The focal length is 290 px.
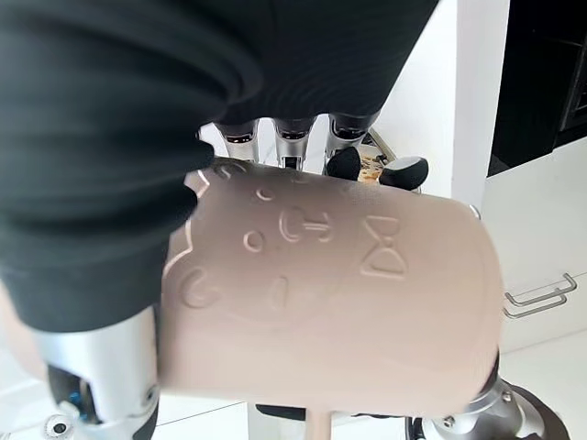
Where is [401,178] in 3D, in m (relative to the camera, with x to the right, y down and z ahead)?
(0.064, -0.030, 0.152)

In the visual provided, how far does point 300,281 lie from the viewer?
8.3 centimetres

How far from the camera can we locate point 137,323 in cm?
6.3

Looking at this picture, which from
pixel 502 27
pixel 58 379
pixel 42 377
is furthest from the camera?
pixel 502 27

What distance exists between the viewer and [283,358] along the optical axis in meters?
0.082

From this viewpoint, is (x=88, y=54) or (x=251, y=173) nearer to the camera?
(x=88, y=54)

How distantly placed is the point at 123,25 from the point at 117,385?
0.227 ft

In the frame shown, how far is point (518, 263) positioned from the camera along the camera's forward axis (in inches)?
21.00

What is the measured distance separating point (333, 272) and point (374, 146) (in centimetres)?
63.0

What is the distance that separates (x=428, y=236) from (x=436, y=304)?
0.021 metres

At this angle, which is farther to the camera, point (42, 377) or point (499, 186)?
point (499, 186)

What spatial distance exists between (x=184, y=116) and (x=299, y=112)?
0.137ft

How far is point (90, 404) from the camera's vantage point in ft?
0.211

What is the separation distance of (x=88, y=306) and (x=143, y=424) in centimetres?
4.1

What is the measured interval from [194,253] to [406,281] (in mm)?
63

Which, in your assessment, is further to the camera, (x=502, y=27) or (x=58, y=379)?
(x=502, y=27)

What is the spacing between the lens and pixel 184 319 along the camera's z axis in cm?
7.9

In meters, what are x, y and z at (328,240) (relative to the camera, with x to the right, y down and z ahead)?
(0.015, 0.002, 0.088)

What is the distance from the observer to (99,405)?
0.212 feet

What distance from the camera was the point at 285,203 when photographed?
0.092 metres

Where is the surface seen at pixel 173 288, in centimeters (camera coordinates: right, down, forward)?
(-3.0, 1.5, 8.1)

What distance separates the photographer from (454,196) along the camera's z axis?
0.344 m

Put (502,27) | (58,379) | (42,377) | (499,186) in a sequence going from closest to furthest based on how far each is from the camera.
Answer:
(58,379) → (42,377) → (502,27) → (499,186)
